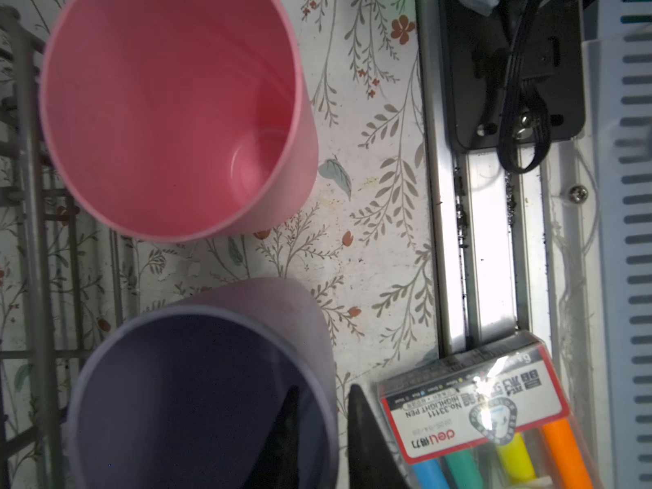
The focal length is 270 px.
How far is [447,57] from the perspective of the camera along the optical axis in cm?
16.1

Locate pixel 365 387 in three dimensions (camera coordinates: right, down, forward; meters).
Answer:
(0.025, 0.087, 0.178)

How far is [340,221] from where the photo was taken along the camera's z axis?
0.578ft

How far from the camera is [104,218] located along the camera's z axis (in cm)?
8.1

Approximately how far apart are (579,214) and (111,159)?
23.4 cm

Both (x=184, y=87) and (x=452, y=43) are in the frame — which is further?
(x=452, y=43)

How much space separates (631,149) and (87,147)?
0.263 metres

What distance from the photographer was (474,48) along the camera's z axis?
15.7cm

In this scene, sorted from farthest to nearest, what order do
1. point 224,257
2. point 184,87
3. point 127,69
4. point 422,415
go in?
point 224,257 → point 422,415 → point 184,87 → point 127,69

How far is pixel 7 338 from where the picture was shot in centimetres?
20.3

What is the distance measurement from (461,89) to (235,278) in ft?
0.578

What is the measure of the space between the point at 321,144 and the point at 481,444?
189mm

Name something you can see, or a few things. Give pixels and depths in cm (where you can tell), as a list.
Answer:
- highlighter pack (479, 406): 15.3 cm
- lilac cup (195, 403)
- pink cup (169, 127)

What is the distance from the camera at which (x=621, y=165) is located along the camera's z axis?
0.159 m

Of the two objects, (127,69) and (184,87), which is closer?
(127,69)

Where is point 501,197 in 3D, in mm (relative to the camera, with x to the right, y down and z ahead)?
(106, -27, 167)

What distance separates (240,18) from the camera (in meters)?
0.095

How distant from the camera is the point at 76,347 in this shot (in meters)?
0.197
